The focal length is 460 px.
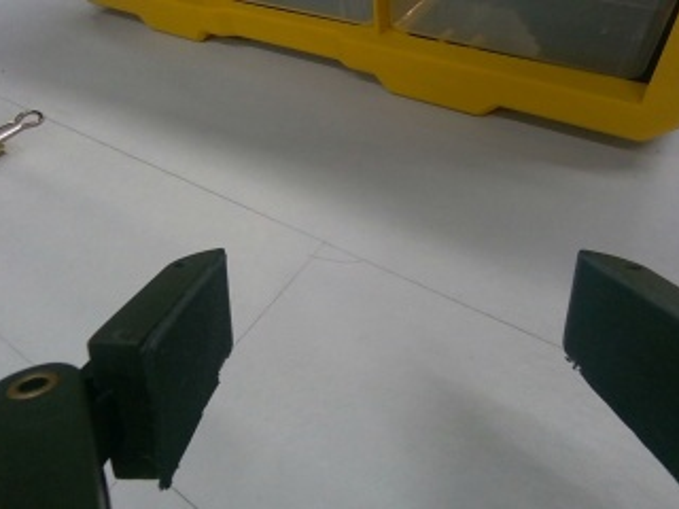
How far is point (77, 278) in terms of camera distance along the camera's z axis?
7.13 inches

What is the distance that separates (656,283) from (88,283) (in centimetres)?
18.2

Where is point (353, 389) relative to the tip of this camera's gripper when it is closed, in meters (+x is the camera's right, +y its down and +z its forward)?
(-0.009, 0.034, 0.027)

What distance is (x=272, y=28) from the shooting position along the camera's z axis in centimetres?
25.5

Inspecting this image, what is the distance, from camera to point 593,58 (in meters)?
0.181

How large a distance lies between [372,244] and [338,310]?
31mm

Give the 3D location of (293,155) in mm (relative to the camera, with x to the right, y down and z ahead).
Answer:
(-21, -45, 214)

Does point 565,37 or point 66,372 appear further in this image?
point 565,37

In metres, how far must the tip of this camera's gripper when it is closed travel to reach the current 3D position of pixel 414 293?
0.049

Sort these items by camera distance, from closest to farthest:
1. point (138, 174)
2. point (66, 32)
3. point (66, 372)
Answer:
1. point (66, 372)
2. point (138, 174)
3. point (66, 32)

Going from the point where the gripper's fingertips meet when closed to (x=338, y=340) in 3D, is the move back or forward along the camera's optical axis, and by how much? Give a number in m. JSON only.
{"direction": "forward", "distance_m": 0.038}

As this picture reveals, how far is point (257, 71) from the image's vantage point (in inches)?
10.50

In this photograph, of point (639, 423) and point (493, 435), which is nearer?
point (639, 423)

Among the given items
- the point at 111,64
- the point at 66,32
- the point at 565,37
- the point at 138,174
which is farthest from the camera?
the point at 66,32

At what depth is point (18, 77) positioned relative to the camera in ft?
0.970

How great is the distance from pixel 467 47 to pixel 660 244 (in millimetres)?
116

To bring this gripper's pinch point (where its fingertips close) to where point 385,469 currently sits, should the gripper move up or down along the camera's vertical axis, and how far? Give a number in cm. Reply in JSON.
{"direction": "down", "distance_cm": 5.2}

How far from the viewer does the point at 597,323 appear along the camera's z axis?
8.4 cm

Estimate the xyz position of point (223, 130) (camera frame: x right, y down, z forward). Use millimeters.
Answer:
(-58, -62, 233)

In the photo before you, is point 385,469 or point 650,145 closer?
point 385,469

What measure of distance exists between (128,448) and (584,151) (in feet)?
0.650

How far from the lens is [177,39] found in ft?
1.000

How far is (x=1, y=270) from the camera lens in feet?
0.618

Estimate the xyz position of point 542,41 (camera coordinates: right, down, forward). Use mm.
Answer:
(85, -89, 188)

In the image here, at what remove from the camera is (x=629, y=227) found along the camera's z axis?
0.165m

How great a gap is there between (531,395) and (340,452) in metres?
0.057

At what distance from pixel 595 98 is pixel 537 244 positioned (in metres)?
0.064
